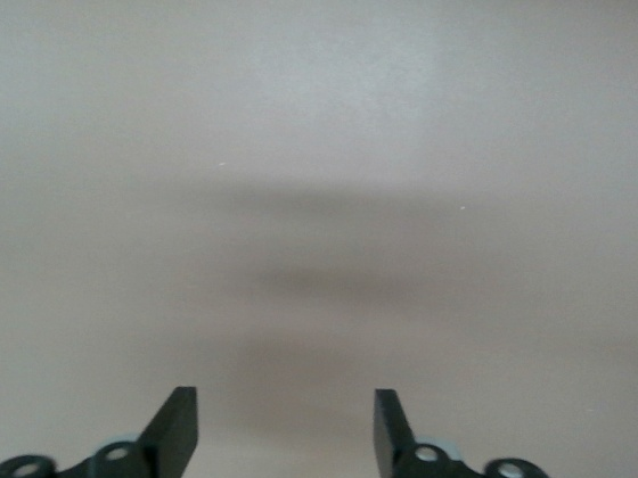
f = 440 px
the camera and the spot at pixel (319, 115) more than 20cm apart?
Yes
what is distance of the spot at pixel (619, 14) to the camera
44.2cm, roughly.
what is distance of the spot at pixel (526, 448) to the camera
56.3cm or so.
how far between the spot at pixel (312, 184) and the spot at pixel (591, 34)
About 32.3cm, straight-line.
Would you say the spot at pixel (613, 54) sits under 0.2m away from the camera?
No
